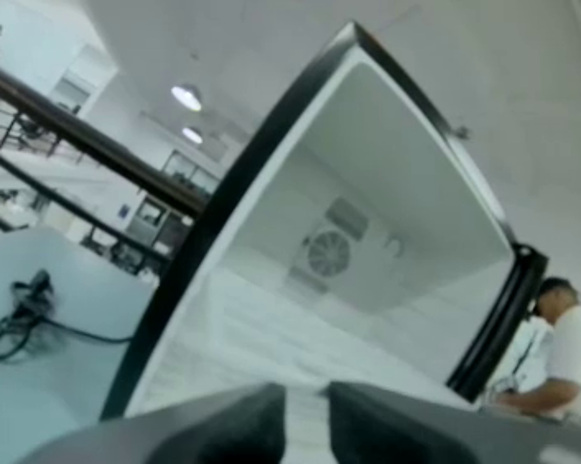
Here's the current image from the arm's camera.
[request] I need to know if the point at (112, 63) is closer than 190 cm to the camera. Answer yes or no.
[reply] No.
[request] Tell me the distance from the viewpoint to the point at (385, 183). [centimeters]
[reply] Depth: 36.5 cm.
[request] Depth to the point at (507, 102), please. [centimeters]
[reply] Looks like 191.0 cm.
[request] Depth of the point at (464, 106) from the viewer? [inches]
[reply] About 91.4 in from the camera.
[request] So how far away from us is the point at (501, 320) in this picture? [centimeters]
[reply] 28.2 cm from the camera.
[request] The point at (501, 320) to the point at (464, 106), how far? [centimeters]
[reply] The distance is about 306.1 cm.
